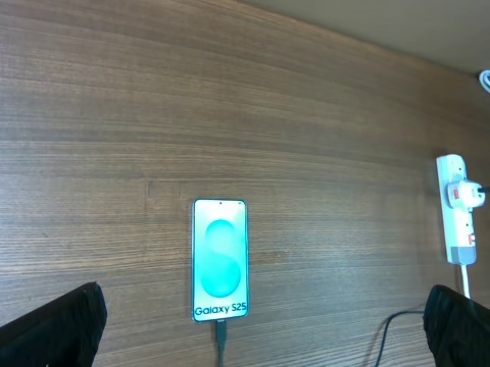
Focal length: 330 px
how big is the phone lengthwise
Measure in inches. 5.7 inches
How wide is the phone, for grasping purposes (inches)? 2.6 inches
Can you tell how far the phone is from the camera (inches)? 16.1 inches
